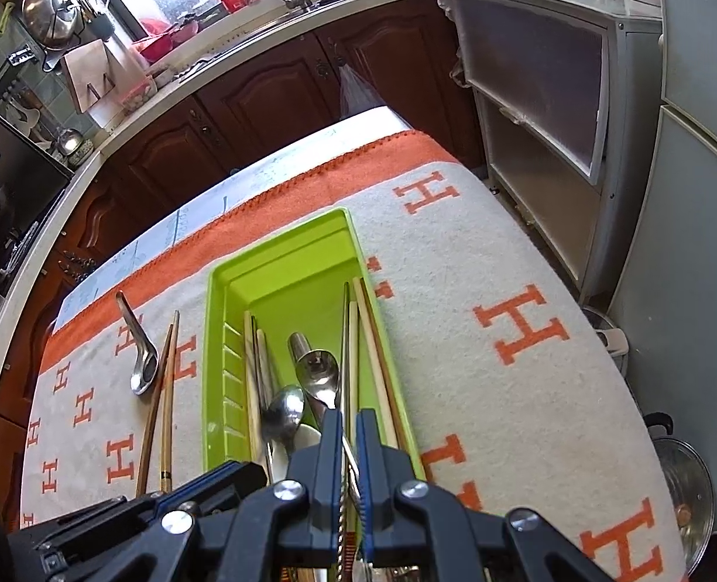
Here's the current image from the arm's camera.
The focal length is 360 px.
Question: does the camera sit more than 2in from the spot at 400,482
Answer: Yes.

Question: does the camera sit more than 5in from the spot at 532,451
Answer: Yes.

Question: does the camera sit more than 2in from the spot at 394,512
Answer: Yes.

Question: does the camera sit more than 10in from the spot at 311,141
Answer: Yes.

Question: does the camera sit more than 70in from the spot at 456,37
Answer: No.

